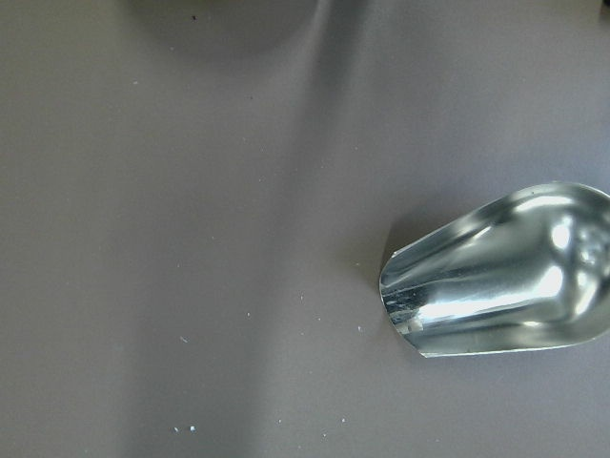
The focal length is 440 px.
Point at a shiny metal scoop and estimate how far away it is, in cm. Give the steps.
Pixel: (513, 277)
Edges: (492, 203), (501, 351)
Size in the image = sqrt((501 - 492)^2 + (351 - 203)^2) = 148 px
Real size: about 9.3 cm
Depth = focal length * real size / size in the image = 440 * 9.3 / 148 = 27.6 cm
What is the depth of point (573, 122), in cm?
29.3
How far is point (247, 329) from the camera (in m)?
0.297
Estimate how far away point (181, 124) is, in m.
0.294
